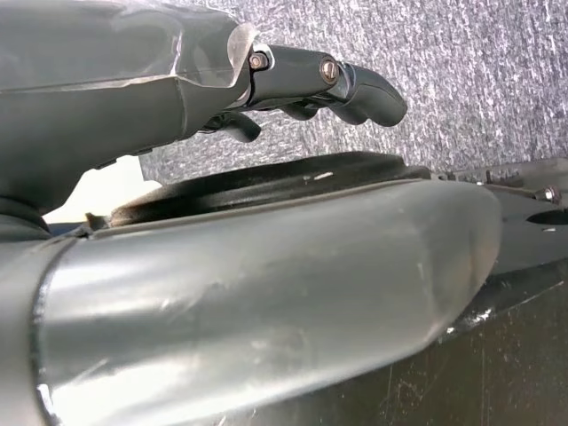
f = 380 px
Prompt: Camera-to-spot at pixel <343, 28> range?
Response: 79 cm

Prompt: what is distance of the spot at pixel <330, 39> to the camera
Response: 82 cm

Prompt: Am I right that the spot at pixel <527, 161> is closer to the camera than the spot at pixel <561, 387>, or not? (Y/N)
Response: N

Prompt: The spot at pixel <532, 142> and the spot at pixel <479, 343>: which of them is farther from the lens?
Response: The spot at pixel <532, 142>

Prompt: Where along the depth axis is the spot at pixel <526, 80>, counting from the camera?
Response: 60 cm

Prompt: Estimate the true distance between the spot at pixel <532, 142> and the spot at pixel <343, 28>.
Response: 43 cm

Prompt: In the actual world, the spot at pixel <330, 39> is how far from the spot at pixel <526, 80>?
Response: 40 cm

